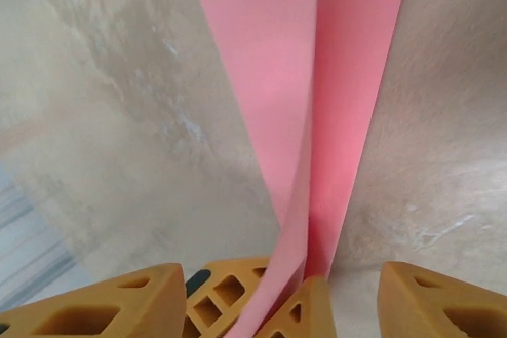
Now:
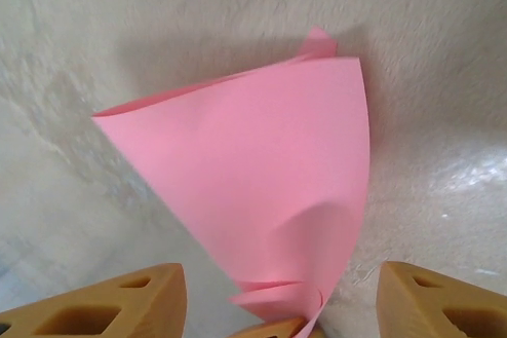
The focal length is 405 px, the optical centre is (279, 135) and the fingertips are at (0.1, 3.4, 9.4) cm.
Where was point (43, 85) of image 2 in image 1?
[113, 12]
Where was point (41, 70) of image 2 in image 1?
out of view
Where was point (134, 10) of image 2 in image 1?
out of view
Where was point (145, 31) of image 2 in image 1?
out of view
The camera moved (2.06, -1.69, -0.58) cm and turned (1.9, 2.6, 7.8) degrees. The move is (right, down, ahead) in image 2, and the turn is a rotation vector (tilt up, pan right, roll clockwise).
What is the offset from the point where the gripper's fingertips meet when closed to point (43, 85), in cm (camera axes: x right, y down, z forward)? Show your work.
Same point in image 1: (113, 12)
Lens distortion: small
With the camera's turn undone = (113, 12) rotated by (-1.9, -2.6, -7.8) degrees = (78, 49)
Parallax in y = 49 - 85 = -36 px
Pixels from centre = 49 - 135 = -86 px
Depth = (focal length * move down - pixels from centre * move ahead) / parallax = (405 * (-1.69) - (-86) * (-0.58)) / (-36) = (-684.45 - 49.88) / (-36) = -734.33 / (-36) = 20.4 cm
Right of the camera = (x - centre x) * depth / focal length = (43 - 279) * 20.4 / 405 = -11.9 cm
Down from the camera = (y - centre y) * depth / focal length = (85 - 135) * 20.4 / 405 = -2.5 cm
From the fingertips = (right, down, depth) - fingertips = (-11.9, -2.5, 20.4) - (0.1, 3.4, 9.4) = (-12.0, -5.9, 11.0) cm
Between the fingers? no
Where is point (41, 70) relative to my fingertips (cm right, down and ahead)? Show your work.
Same point in image 1: out of view, so can't triangulate
Estimated depth ≈ 19.1 cm
Right of the camera = (x - centre x) * depth / focal length = (41 - 279) * 19.1 / 405 = -11.2 cm
Down from the camera = (y - centre y) * depth / focal length = (70 - 135) * 19.1 / 405 = -3.1 cm
From the fingertips = (right, down, depth) - fingertips = (-11.2, -3.1, 19.1) - (0.1, 3.4, 9.4) = (-11.3, -6.5, 9.7) cm
Between the fingers? no
